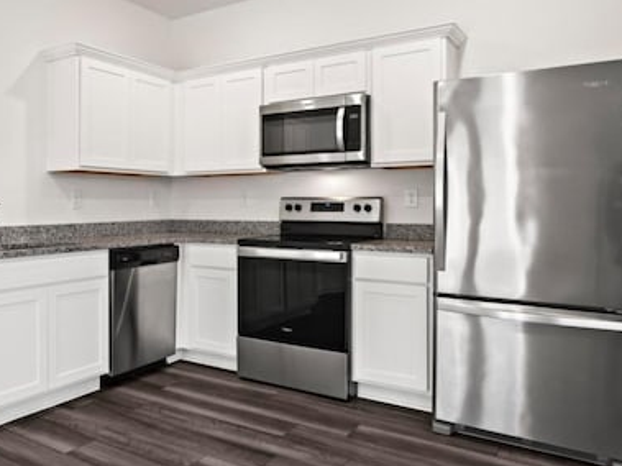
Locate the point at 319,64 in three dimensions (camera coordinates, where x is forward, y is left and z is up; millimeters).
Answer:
(3795, -48, 1142)

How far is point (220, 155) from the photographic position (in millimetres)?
4242

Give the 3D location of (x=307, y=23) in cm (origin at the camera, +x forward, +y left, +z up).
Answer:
(430, 3, 162)

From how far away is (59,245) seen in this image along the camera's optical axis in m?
3.11

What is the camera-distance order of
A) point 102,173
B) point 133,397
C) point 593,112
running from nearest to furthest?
1. point 593,112
2. point 133,397
3. point 102,173

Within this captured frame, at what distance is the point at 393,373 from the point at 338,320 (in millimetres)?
422

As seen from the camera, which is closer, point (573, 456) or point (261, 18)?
point (573, 456)

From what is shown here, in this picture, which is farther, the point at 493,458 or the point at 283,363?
the point at 283,363

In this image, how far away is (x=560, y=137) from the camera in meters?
2.73

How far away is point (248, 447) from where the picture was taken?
2.77 metres

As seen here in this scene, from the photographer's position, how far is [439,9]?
3.83 m

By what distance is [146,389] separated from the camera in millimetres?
3515

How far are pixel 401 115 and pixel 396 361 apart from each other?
1479 millimetres

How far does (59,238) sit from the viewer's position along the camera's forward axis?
380cm

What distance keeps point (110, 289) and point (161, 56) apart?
2.40 meters

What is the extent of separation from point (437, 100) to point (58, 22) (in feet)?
8.88

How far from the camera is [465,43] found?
3707mm

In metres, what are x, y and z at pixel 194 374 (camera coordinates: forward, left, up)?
(3.87, 0.81, -0.98)

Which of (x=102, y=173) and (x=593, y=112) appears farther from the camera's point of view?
(x=102, y=173)

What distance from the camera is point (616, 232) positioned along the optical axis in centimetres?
267

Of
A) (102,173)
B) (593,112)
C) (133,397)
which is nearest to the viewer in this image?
(593,112)

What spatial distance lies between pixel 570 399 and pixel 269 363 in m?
1.71

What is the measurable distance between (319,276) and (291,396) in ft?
2.50
